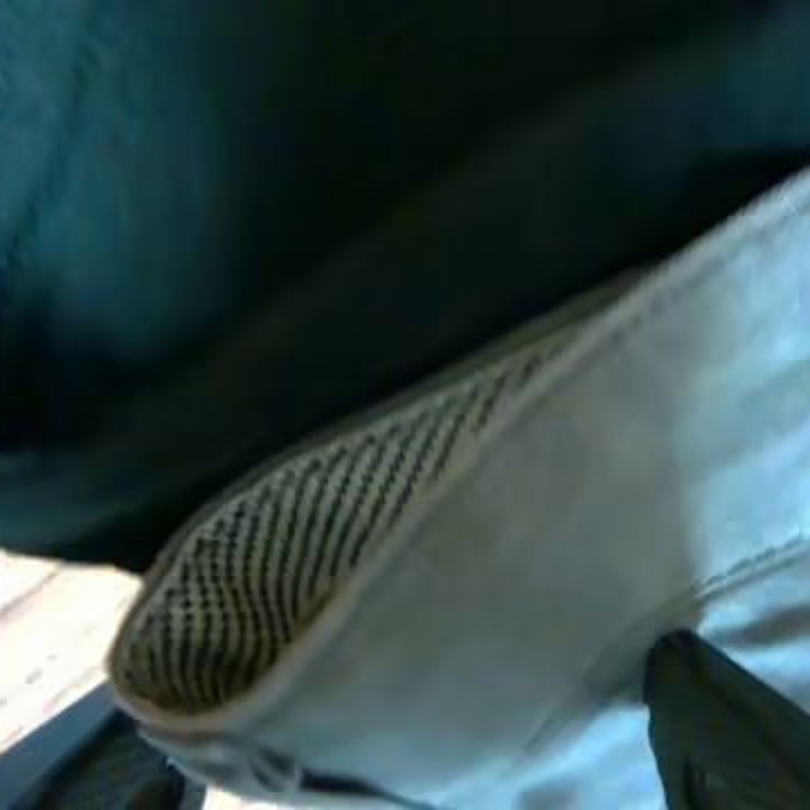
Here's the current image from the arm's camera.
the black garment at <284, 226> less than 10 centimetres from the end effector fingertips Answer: Yes.
